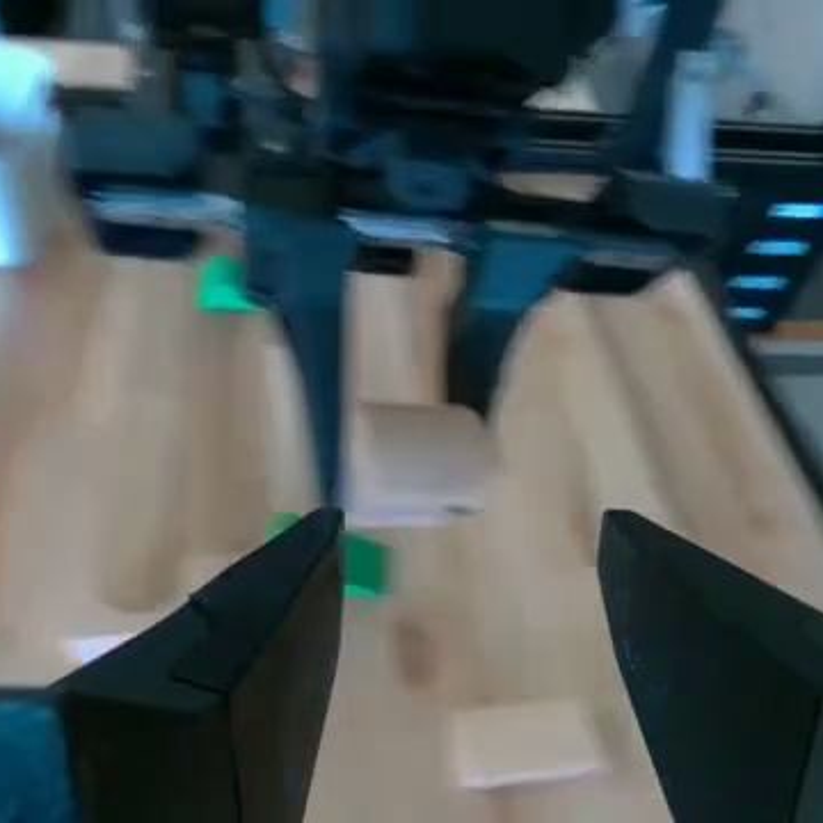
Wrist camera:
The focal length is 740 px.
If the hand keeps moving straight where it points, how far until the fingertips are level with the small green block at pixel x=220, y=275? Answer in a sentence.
Depth-wise, along the approach, the small green block at pixel x=220, y=275 lies in front of the fingers by 38.7 cm.
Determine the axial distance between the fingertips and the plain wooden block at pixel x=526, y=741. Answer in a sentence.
The fingertips would draw even with the plain wooden block at pixel x=526, y=741 after a forward move of 15.3 cm.
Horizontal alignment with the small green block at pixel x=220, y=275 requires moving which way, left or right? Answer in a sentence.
To grasp the small green block at pixel x=220, y=275, the jaws have to slide left.
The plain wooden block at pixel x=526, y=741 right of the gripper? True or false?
True
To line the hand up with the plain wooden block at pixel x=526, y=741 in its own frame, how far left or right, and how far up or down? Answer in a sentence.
To center the plain wooden block at pixel x=526, y=741 on the tool axis, the gripper moves 3.7 cm to the right and 18.2 cm down.
